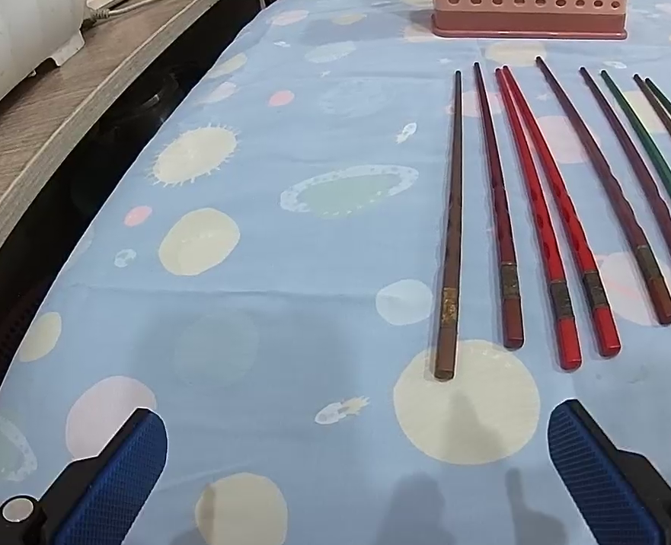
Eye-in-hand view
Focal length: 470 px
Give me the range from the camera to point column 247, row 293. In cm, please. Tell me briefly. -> Estimated at 21.9 cm.
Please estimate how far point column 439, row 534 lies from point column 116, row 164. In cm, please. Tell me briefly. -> ~59.7 cm
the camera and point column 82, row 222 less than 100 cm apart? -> yep
